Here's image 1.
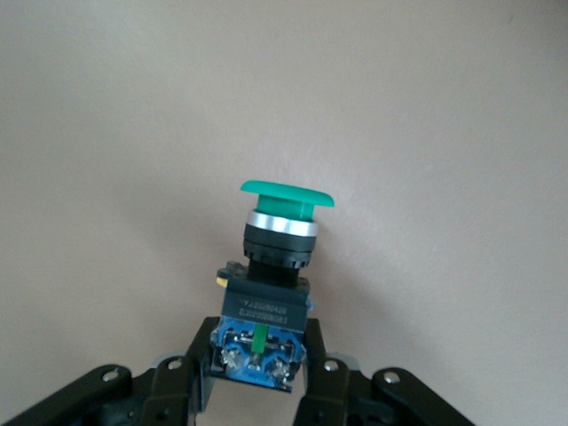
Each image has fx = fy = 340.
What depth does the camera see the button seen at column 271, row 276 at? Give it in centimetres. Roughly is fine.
13 cm
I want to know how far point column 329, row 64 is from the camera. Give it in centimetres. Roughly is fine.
22 cm
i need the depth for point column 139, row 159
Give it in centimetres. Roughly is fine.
23 cm
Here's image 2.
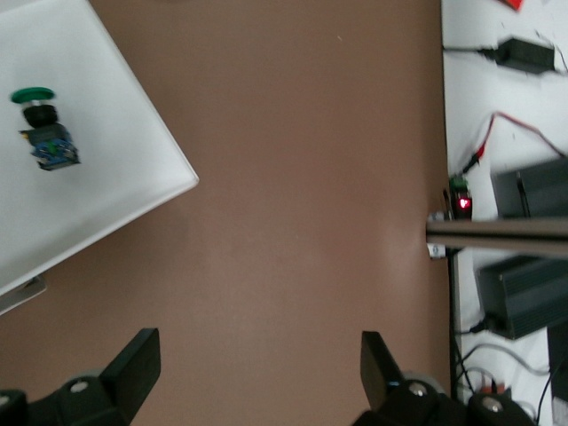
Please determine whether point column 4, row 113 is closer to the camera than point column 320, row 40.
yes
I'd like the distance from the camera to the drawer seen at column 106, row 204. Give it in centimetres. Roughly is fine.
38 cm
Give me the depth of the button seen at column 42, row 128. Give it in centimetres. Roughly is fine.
34 cm
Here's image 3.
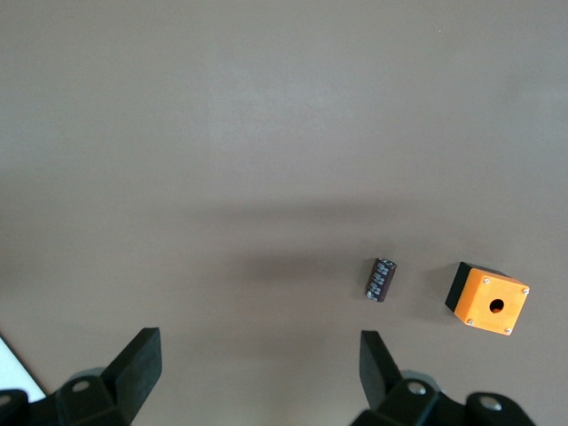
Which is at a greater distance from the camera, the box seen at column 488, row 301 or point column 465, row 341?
point column 465, row 341
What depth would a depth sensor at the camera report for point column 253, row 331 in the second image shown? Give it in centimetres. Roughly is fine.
50 cm
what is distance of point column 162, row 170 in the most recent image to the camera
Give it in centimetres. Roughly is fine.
51 cm
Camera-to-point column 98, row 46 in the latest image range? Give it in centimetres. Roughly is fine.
48 cm
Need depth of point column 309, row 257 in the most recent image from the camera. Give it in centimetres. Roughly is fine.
53 cm
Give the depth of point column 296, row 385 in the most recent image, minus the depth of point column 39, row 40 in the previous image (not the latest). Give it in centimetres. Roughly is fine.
20 cm
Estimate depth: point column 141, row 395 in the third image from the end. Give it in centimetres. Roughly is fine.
11 cm
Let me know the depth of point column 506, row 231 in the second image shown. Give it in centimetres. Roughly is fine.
44 cm
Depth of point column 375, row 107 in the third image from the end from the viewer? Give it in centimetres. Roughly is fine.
22 cm
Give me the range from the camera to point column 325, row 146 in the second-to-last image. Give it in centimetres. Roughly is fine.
53 cm
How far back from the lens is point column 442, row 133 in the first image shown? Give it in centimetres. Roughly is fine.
22 cm
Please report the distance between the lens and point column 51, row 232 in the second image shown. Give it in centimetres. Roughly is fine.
37 cm
